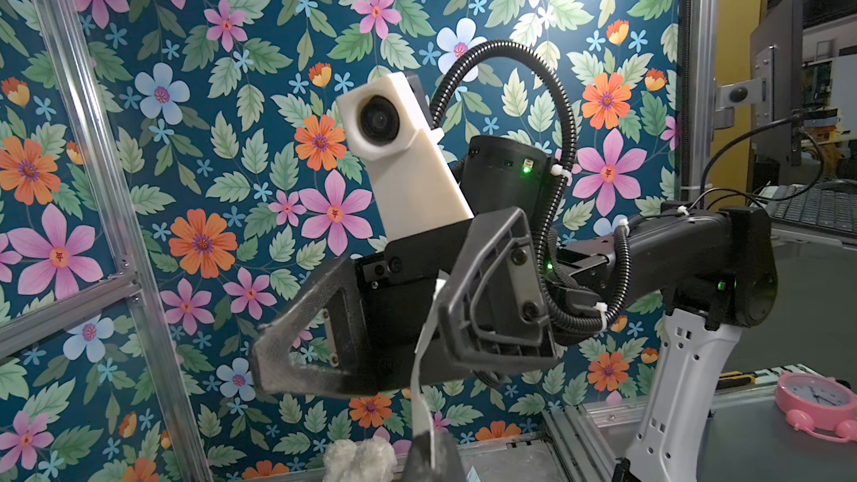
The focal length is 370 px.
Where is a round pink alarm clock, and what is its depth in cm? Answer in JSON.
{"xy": [821, 403], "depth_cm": 65.7}
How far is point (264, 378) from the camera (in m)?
0.134
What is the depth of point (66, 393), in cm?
53.5
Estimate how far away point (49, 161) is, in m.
0.546
